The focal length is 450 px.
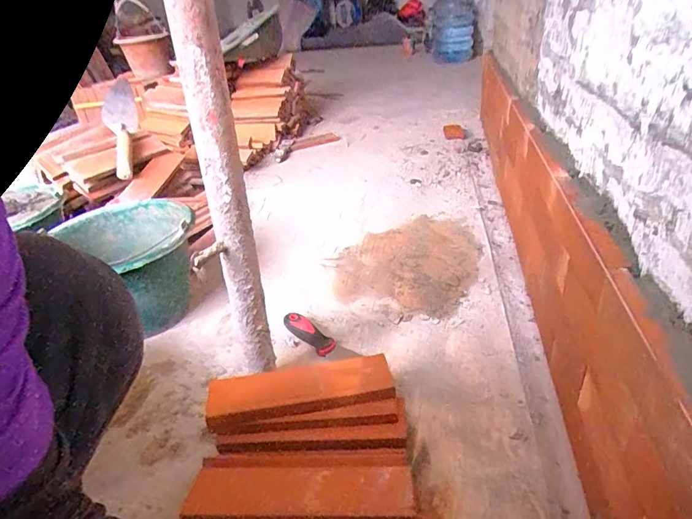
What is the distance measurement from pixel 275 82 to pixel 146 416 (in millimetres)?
1478

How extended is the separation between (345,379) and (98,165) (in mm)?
925

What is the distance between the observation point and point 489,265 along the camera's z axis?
2.914 feet

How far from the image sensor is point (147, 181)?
112.5 cm

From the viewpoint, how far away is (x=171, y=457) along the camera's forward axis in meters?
0.581

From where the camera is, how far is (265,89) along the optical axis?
6.013ft

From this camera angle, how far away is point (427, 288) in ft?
2.738

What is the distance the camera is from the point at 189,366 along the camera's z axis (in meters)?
0.724

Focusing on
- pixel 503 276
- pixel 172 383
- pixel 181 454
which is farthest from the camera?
pixel 503 276

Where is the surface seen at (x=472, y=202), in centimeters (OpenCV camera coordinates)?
(31.9, -14.5, 112.8)

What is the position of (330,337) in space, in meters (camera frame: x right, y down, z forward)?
(-0.025, 0.129, 0.741)

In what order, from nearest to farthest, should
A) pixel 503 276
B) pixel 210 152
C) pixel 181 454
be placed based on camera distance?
pixel 210 152, pixel 181 454, pixel 503 276

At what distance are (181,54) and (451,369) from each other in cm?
53.0

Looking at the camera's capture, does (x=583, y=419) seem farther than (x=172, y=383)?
No

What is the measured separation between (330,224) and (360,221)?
8.4 centimetres

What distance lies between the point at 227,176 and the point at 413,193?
83.0 centimetres

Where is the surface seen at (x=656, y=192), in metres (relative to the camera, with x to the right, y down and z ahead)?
(0.277, -0.060, 0.398)

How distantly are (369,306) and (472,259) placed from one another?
0.249 metres

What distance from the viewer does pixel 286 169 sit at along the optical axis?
157.0cm

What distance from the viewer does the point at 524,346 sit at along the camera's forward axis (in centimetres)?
68.1

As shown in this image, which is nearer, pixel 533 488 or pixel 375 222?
pixel 533 488

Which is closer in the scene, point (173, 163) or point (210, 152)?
point (210, 152)

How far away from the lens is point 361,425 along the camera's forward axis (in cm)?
53.9
